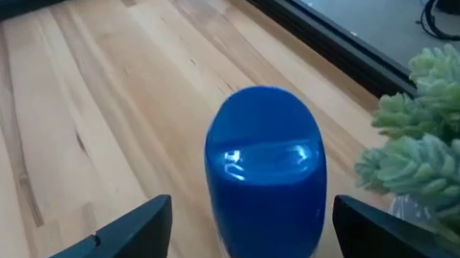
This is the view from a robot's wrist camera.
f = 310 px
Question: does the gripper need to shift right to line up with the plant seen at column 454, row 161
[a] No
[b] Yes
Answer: b

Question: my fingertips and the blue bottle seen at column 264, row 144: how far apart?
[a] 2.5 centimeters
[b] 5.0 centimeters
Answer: a

